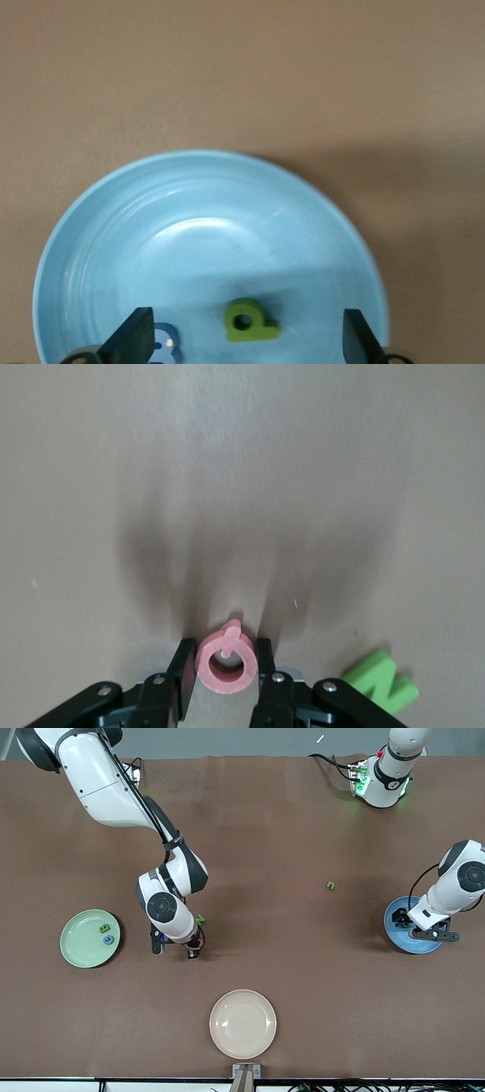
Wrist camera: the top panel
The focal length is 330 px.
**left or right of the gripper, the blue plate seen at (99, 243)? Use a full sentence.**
For alignment with the blue plate seen at (99, 243), the direction of travel is left.

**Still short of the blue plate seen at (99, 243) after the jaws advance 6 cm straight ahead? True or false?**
false

